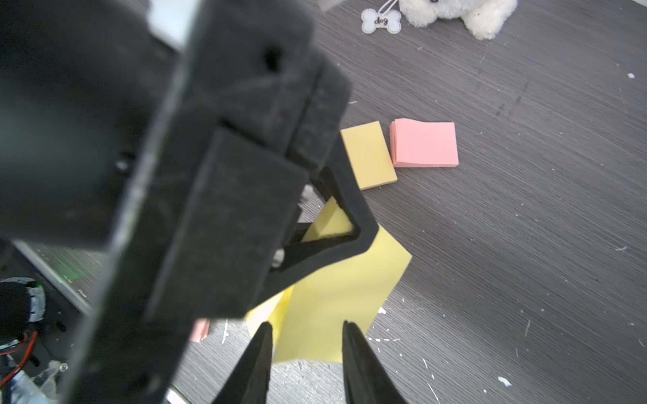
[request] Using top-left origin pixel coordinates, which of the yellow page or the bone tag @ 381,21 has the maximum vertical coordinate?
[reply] the yellow page
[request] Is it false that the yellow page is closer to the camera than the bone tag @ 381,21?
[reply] no
